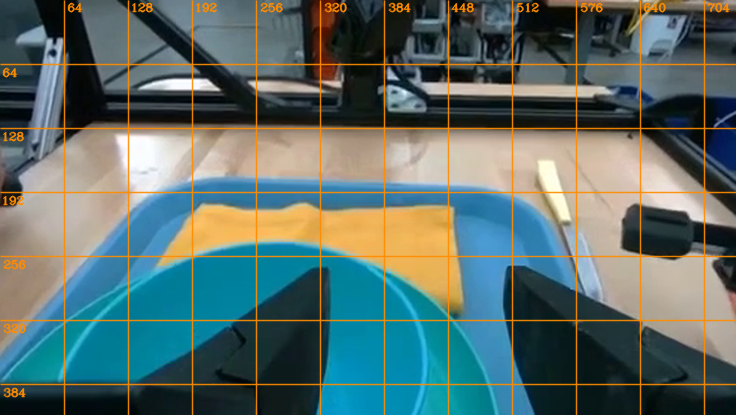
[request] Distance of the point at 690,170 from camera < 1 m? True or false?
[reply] true
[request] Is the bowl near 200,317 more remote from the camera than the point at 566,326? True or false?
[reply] true
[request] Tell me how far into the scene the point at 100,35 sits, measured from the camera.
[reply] 3.88 m
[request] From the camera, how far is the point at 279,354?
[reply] 0.07 m
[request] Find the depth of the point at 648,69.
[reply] 3.43 m
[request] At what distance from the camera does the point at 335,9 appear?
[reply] 2.40 m
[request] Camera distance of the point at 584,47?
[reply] 2.34 m
